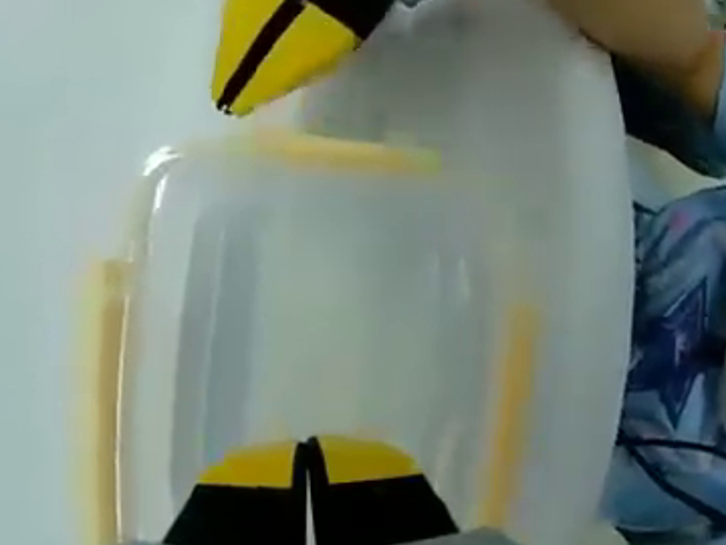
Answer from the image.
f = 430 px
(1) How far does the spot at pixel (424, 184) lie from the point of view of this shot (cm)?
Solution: approximately 21.8 cm
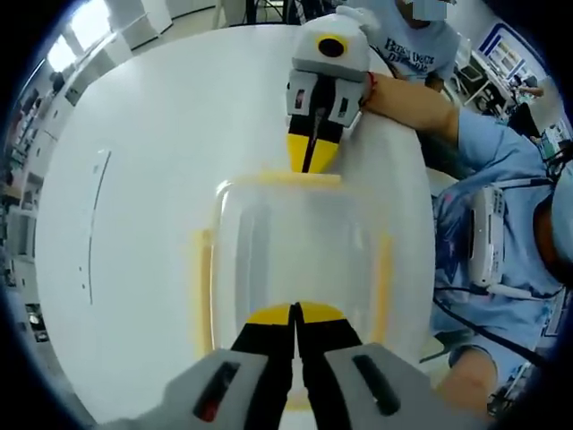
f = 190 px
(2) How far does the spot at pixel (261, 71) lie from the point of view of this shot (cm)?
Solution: approximately 26.6 cm
